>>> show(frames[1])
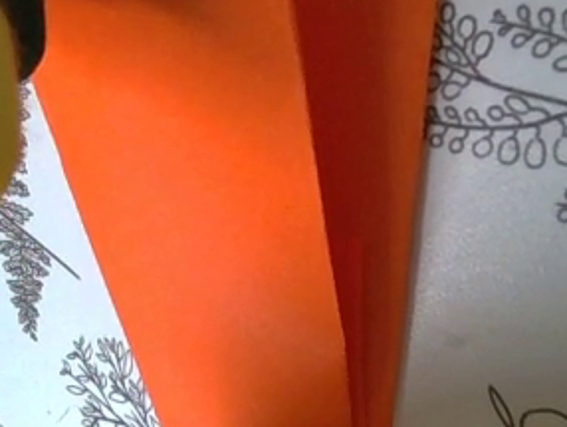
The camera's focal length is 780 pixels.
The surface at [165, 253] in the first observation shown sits 0.09 metres from the camera.
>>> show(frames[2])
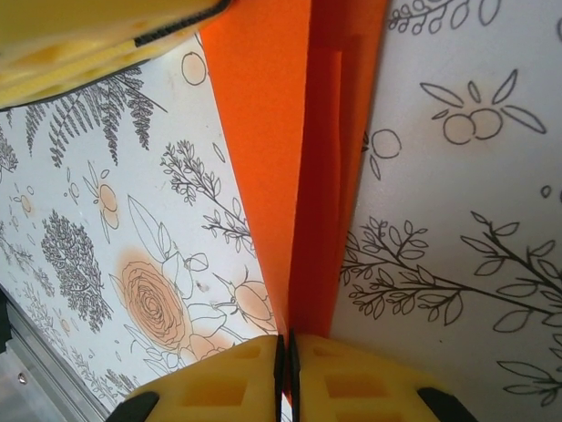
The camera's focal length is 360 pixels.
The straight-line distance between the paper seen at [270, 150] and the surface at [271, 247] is 0.02 metres.
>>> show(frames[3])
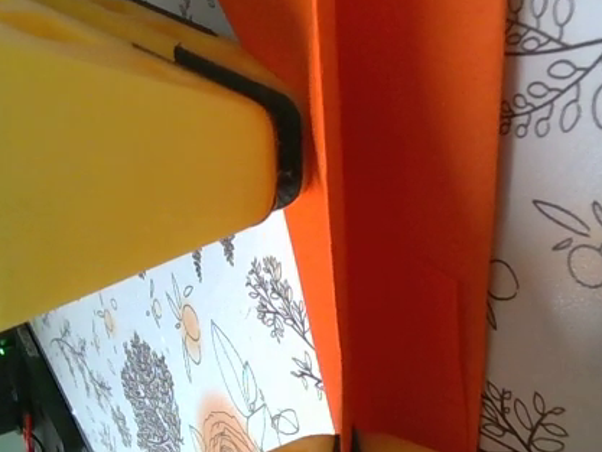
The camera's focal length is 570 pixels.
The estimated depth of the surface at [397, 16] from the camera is 0.08 metres.
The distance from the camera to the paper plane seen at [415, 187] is 0.08 metres.
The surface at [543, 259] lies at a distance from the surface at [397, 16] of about 0.04 metres.
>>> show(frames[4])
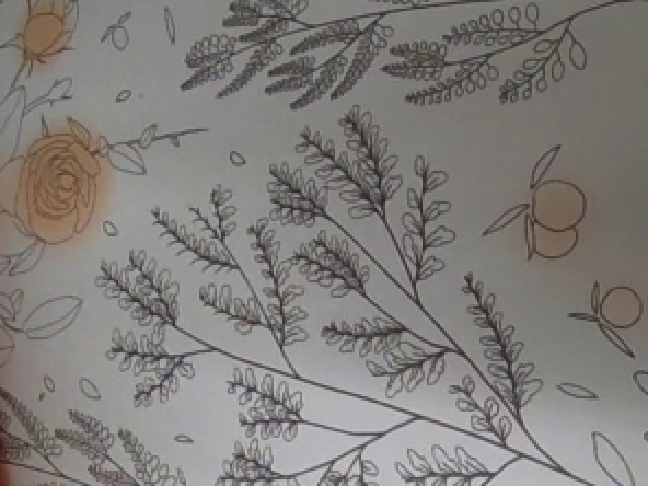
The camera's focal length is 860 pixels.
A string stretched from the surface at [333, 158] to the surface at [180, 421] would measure 0.07 metres.
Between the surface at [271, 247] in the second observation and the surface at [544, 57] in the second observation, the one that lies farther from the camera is the surface at [271, 247] in the second observation.
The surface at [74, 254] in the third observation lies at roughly 0.07 metres from the camera.
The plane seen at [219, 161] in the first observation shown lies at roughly 0.08 metres from the camera.
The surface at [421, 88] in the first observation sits 0.07 metres from the camera.
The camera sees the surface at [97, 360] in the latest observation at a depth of 0.20 metres.
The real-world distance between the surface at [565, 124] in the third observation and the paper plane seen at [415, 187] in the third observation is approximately 0.02 metres.
